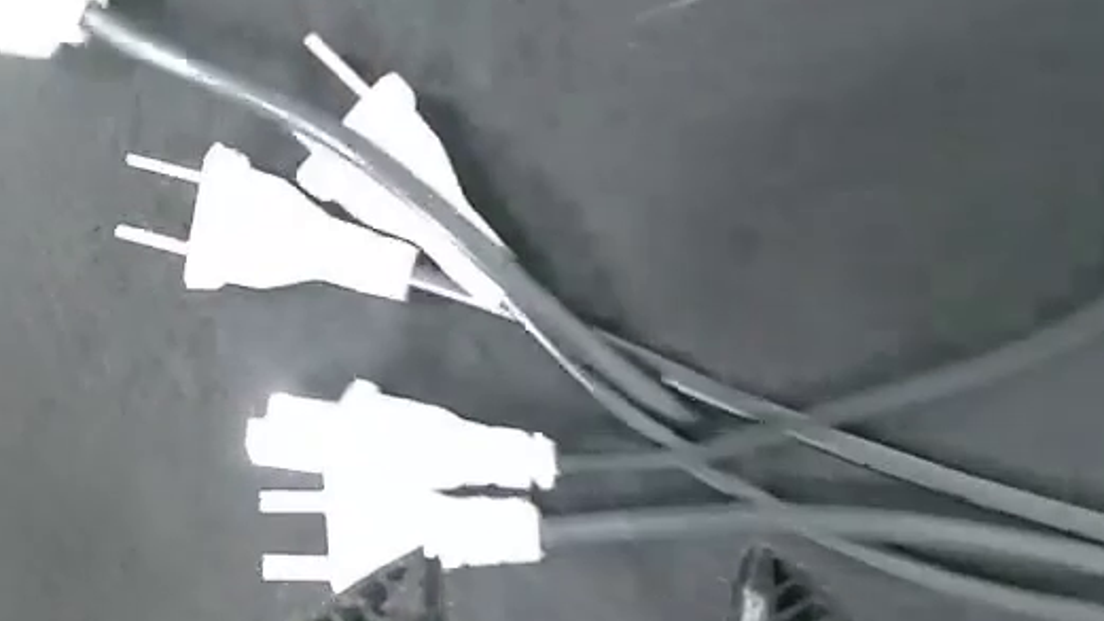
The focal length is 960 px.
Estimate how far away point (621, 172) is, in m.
0.160
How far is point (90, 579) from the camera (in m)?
0.199
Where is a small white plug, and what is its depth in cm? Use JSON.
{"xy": [259, 234], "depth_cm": 16.8}
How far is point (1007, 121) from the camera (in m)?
0.148
